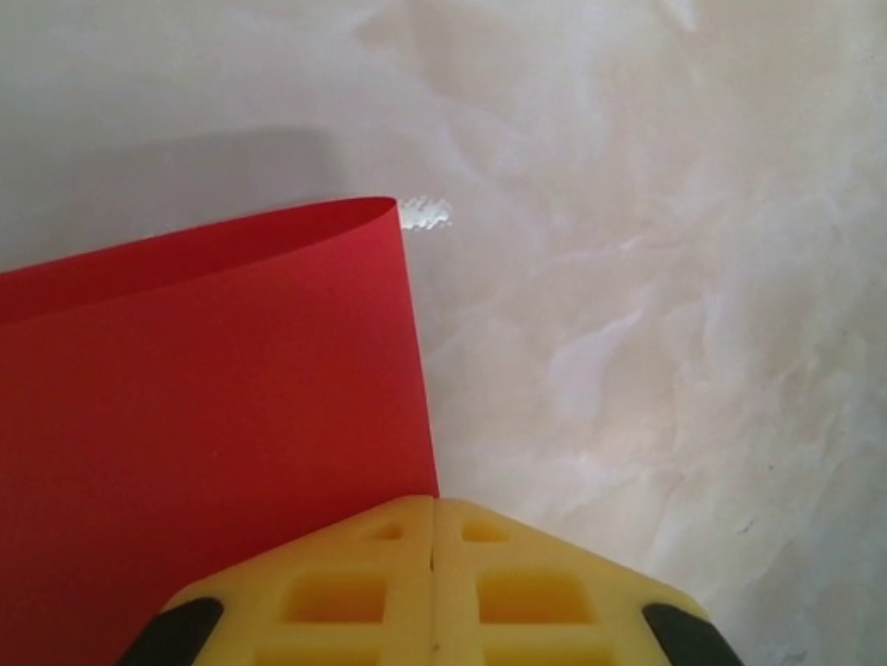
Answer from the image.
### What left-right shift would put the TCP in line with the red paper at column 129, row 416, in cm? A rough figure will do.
left 3 cm

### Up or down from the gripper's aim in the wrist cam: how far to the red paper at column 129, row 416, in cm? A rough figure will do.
up 3 cm

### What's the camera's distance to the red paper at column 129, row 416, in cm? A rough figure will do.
~7 cm

